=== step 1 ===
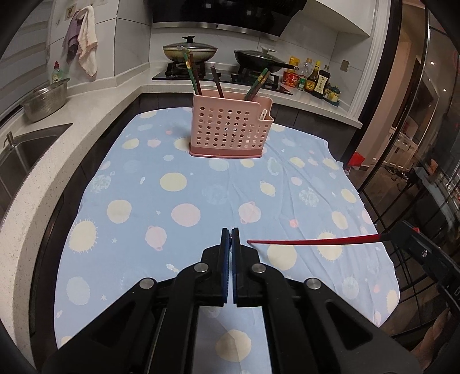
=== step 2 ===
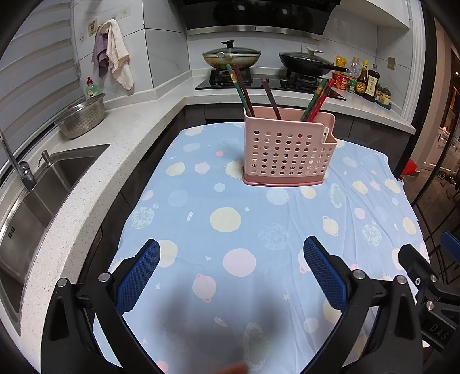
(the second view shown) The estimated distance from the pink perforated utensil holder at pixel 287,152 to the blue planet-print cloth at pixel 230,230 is 0.169 metres.
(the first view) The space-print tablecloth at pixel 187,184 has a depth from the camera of 0.333 metres.
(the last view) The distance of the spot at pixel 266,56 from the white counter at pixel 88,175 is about 1.214 metres.
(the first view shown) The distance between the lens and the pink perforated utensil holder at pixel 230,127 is 0.364 metres.
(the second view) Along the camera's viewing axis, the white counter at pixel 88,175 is 0.315 metres out.
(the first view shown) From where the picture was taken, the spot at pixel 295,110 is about 0.825 metres away.
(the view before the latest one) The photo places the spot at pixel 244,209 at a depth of 0.317 metres.
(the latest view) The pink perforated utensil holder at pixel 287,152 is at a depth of 0.302 metres.
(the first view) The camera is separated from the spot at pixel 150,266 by 0.212 metres.
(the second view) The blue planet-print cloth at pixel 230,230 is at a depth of 0.286 metres.
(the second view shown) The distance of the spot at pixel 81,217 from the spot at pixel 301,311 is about 0.383 metres.
